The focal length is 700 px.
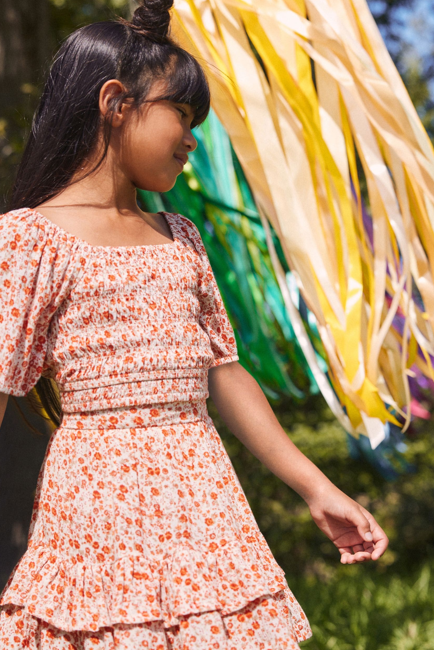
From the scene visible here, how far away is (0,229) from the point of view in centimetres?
108

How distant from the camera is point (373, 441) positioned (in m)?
1.45

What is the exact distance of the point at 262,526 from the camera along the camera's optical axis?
5691mm

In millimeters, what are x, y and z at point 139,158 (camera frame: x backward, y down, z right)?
(-1185, -281, -131)

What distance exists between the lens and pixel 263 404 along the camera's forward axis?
130cm

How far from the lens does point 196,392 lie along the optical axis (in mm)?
1146

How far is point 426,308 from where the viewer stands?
4.98 feet

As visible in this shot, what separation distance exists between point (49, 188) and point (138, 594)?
68 centimetres

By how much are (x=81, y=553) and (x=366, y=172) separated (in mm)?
999

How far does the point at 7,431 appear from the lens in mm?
1991

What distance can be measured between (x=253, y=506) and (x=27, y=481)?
145 inches

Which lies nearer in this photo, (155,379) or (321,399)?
(155,379)

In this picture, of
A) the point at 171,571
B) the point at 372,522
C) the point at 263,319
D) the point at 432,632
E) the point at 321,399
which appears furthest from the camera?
the point at 321,399

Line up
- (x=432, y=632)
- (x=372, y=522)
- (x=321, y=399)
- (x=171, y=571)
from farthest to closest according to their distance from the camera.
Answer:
(x=321, y=399) → (x=432, y=632) → (x=372, y=522) → (x=171, y=571)

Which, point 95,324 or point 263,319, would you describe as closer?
point 95,324

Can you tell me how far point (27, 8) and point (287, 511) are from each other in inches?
165

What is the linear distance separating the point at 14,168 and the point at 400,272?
1359 millimetres

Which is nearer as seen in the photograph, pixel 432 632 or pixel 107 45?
pixel 107 45

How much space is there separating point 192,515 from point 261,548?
14 centimetres

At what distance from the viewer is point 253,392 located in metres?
1.30

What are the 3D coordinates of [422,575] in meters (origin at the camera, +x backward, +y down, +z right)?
(-3.84, 1.39, 1.13)

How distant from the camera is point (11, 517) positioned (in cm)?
241

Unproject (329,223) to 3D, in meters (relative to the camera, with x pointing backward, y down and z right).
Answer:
(-1.56, -0.23, 0.25)
